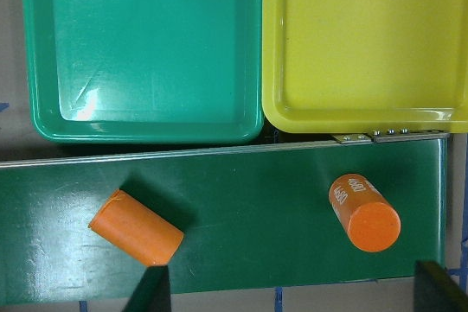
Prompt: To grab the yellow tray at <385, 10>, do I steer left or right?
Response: Right, that's it.

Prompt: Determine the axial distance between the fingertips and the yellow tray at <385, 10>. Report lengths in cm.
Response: About 31.4 cm.

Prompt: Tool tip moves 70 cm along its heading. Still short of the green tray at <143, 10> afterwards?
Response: No

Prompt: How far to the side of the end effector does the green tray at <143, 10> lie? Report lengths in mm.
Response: My estimate is 141 mm left.

